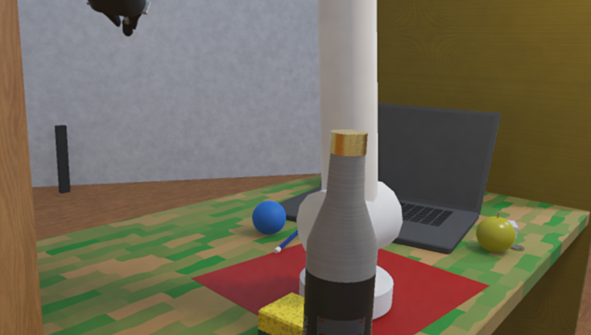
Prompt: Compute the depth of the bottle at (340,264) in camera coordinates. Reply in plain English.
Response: The depth is 395 mm.

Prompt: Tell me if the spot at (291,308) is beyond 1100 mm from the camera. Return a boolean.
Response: false

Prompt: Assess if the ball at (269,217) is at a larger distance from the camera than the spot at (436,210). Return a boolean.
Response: false

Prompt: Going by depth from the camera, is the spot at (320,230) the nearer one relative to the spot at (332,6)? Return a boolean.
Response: true

